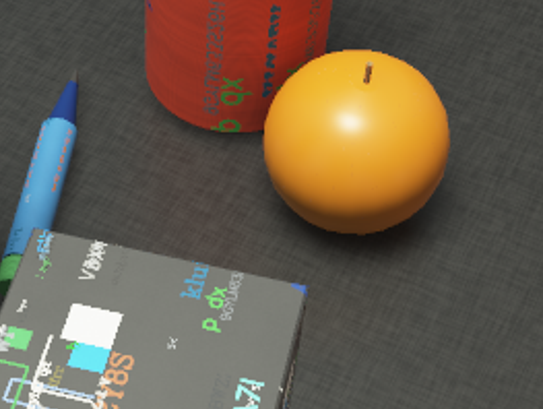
The marker seen at (42, 180) is how far from the camera (cm)? No need to be exact. Spell it out.
sixty-one centimetres
How far back from the lens is point (345, 36) (cm)? No need to be exact. Spell it out.
seventy centimetres
Can you tell how far point (244, 129) is from the camera (cm)? No need to be exact. Spell it out.
sixty-five centimetres
What's the distance to point (352, 27) from the camera position (cm)? No need to be exact. Spell it out.
seventy-one centimetres
What distance separates point (230, 395) from the camera (cm)? No need to be exact. Spell it out.
thirty-six centimetres
Estimate how far from the lens point (354, 155) is. Use cm. No need to be exact. Spell it out.
fifty-seven centimetres
In this picture, how far from the camera is point (364, 118) (cm)? No need to be exact. Spell it out.
fifty-eight centimetres
